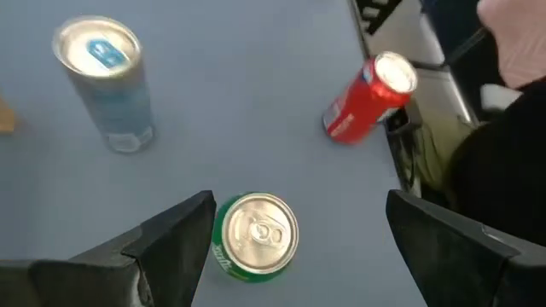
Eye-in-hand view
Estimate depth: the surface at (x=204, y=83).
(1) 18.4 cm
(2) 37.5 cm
(2) 37.5 cm
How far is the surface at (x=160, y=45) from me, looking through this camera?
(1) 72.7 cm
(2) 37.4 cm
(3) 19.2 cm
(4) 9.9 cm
(2) 37.4 cm
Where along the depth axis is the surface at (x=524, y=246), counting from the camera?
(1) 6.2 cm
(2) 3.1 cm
(1) 6.2 cm
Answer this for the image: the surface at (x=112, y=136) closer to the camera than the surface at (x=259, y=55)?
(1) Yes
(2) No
(1) Yes
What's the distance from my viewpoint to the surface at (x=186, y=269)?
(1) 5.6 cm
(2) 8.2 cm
(2) 8.2 cm
